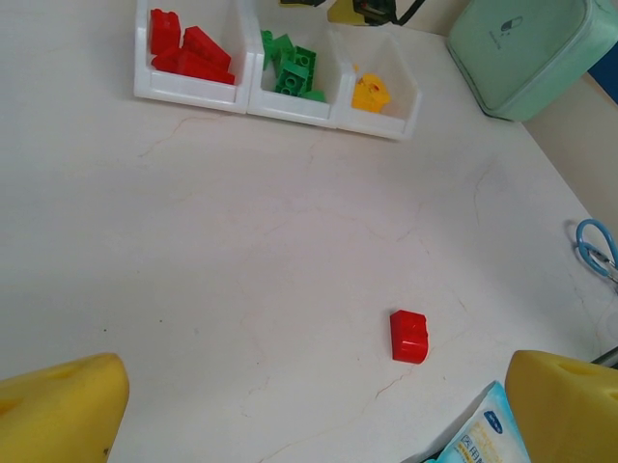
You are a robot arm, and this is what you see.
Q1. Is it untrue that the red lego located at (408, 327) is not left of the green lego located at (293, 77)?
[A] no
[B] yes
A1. A

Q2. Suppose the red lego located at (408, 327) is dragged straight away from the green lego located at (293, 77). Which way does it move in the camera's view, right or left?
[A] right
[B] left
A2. A

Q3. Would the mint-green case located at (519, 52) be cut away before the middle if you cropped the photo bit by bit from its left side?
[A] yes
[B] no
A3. B

